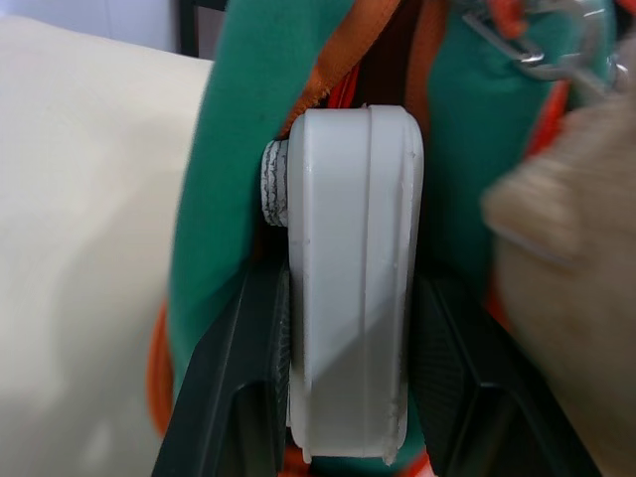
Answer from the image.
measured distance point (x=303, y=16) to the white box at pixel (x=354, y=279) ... 2.0 inches.
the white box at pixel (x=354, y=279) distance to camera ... 3.0 inches.
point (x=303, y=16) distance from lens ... 2.8 inches.
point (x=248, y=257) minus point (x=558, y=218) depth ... 1.1 inches.
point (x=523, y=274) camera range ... 2.7 inches.
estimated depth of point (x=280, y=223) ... 3.4 inches.
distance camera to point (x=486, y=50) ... 3.1 inches.
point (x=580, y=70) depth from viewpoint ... 2.9 inches.
